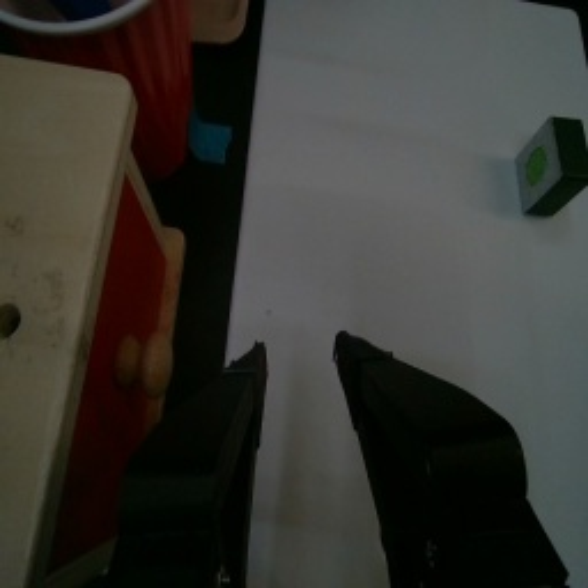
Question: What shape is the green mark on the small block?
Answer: The green mark is round.

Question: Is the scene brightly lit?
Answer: No, the photo is quite dark and dim.

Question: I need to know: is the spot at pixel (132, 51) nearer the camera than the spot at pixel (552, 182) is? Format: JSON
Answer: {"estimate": true}

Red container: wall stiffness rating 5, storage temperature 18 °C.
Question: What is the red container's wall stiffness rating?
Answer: The red container's wall stiffness rating is 5.

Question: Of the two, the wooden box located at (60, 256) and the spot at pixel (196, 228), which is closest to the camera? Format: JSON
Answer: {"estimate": "wooden box located at (60, 256)"}

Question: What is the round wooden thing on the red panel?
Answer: A wooden knob

